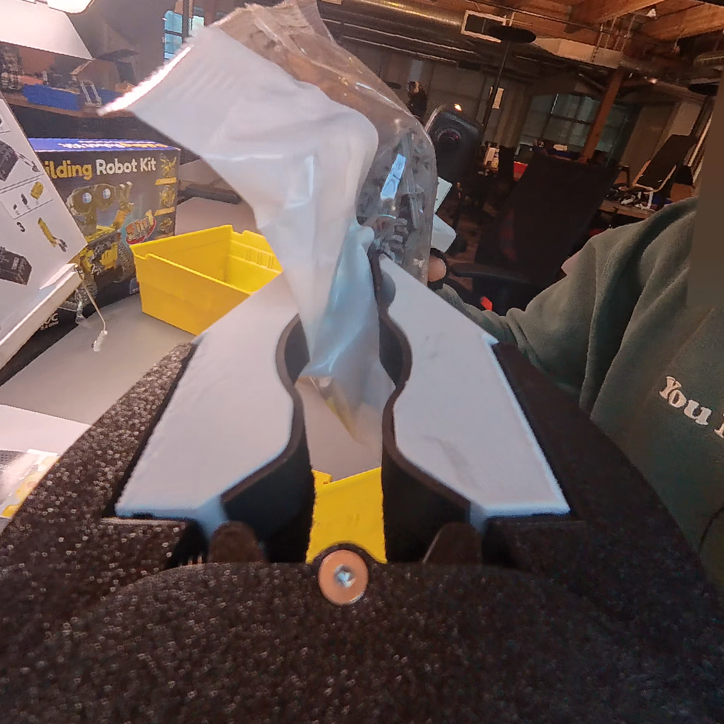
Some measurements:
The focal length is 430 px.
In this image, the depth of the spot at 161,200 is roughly 63 centimeters.
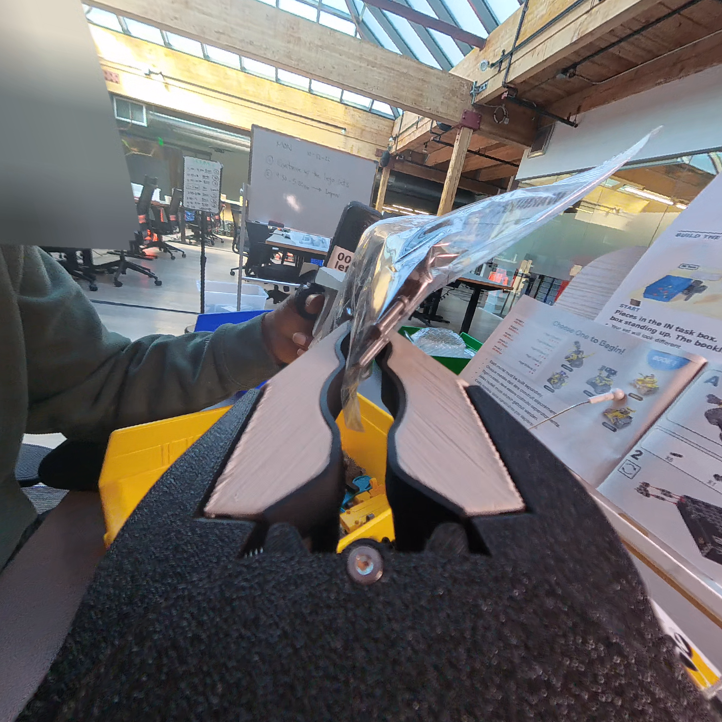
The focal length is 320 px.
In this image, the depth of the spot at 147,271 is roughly 360 centimeters.
